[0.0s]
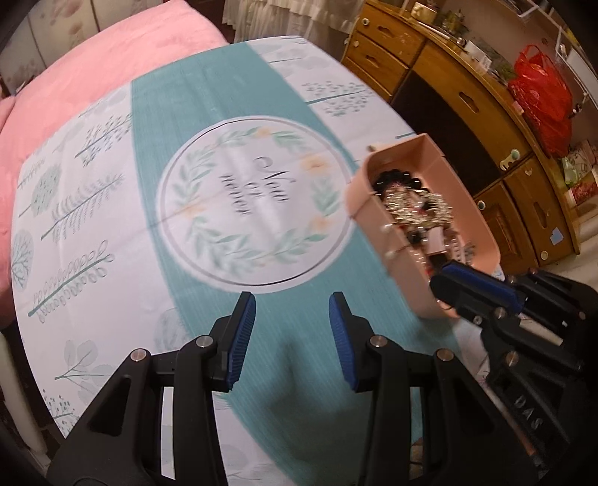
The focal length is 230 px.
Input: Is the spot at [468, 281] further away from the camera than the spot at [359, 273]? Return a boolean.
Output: false
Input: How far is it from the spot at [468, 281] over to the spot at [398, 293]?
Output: about 107 millimeters
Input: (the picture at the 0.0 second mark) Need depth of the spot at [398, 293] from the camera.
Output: about 204 millimeters
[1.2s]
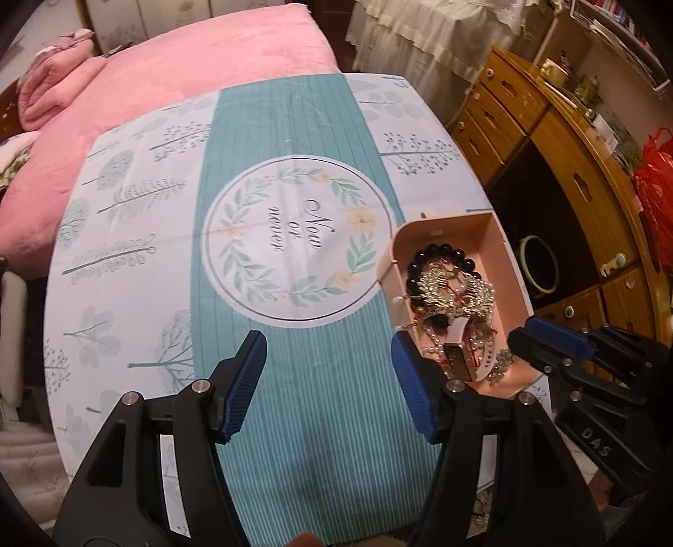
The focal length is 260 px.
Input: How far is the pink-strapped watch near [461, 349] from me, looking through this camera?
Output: about 182 millimeters
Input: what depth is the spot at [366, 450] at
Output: about 184 millimeters
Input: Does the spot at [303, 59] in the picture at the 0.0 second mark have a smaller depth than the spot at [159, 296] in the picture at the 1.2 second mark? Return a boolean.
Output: false
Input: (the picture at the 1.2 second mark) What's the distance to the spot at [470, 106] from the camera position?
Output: about 802 millimeters
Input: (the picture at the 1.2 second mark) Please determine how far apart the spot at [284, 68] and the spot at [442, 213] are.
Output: about 681 millimeters
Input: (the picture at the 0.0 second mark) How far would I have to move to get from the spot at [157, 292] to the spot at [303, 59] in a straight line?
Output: about 415 millimeters
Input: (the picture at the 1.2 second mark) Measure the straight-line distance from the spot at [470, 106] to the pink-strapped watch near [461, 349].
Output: about 1057 millimeters
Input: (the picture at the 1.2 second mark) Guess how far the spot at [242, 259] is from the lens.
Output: about 245 millimeters
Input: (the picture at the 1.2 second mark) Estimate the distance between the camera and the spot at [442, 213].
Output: about 282 millimeters
